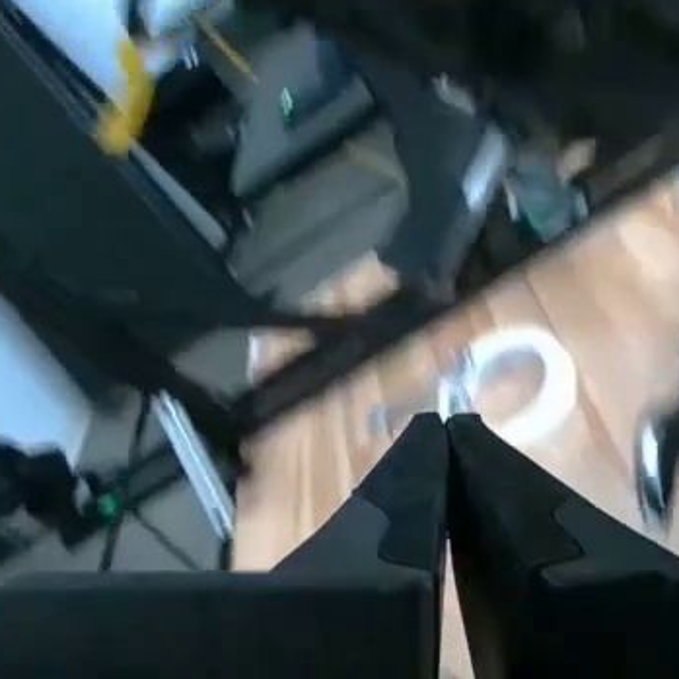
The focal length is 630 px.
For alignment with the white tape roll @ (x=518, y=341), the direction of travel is right.
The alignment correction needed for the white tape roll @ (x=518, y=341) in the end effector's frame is 0.095 m right and 0.139 m down.
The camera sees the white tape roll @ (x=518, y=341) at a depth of 0.526 m.
